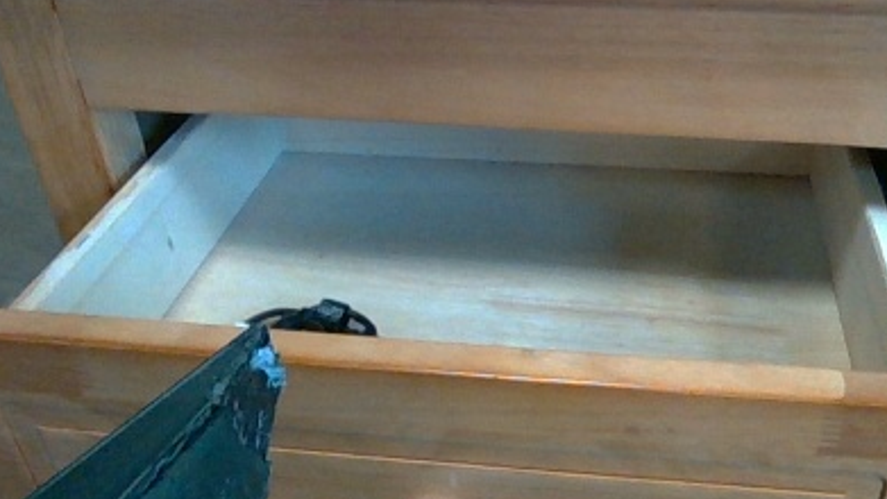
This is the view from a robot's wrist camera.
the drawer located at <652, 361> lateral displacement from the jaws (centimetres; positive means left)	-2.0
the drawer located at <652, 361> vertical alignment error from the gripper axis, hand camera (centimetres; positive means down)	12.2
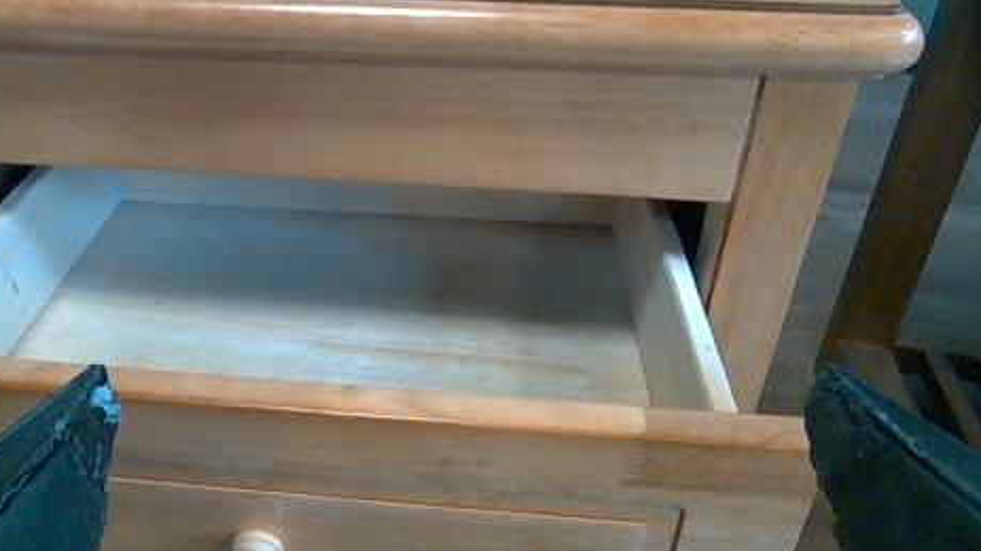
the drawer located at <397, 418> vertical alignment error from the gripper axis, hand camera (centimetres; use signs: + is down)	12.2
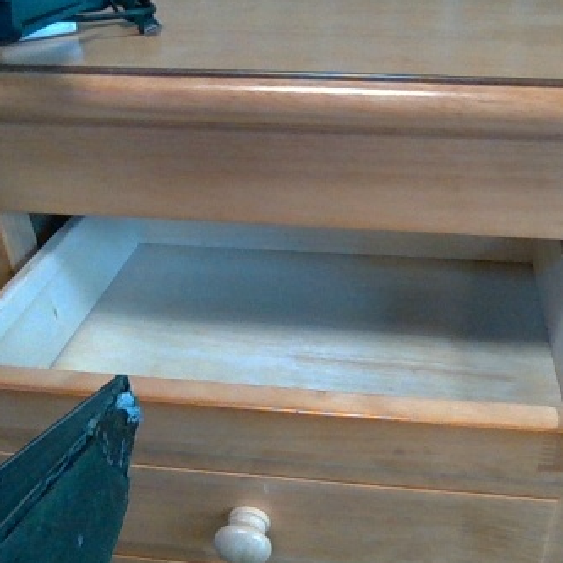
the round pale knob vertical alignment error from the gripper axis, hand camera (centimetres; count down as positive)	18.6
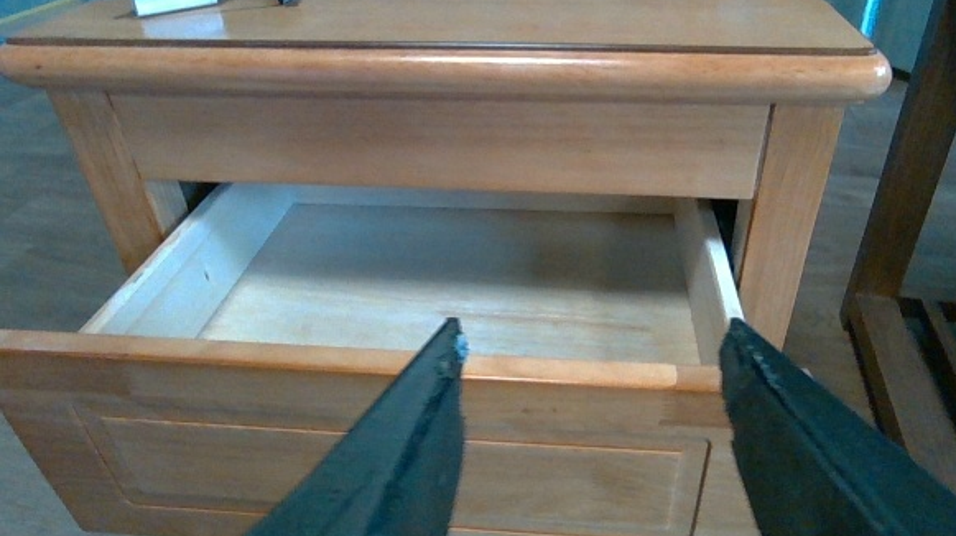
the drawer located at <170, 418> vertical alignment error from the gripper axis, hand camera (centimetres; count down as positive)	17.0
